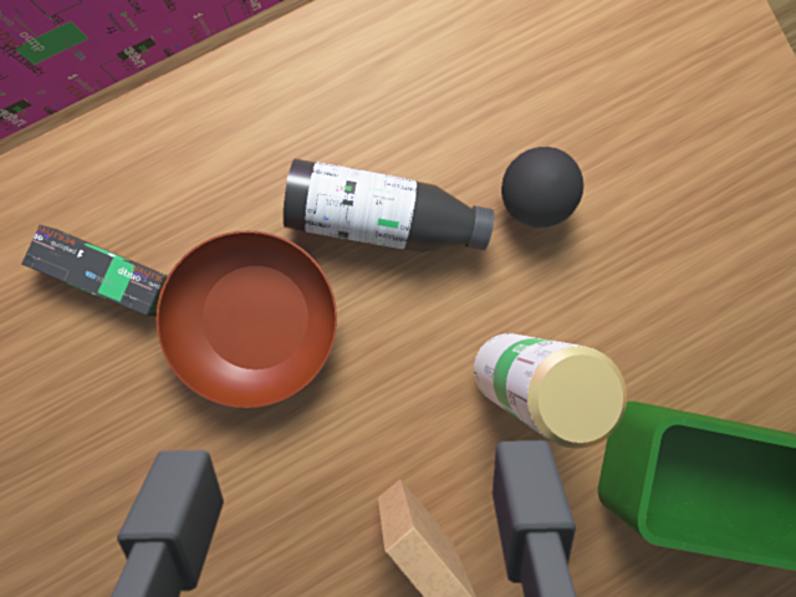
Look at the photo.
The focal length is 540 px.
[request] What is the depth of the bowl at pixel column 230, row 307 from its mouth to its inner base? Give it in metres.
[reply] 0.030
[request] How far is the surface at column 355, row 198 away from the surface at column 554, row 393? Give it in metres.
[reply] 0.175
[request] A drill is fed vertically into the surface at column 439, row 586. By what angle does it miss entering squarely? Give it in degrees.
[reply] 0
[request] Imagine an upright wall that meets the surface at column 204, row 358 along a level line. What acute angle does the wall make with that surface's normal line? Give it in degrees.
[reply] 34
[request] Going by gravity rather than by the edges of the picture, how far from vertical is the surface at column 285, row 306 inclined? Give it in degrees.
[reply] 90
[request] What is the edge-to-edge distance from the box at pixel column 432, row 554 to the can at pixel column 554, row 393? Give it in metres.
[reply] 0.088
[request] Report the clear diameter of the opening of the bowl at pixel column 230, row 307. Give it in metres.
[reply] 0.116
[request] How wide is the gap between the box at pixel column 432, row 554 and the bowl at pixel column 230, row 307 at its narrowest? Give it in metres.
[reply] 0.100
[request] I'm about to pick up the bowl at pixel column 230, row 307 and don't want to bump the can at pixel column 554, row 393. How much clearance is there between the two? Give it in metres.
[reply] 0.104
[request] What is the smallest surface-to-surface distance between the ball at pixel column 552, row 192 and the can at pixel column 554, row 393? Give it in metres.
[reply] 0.078
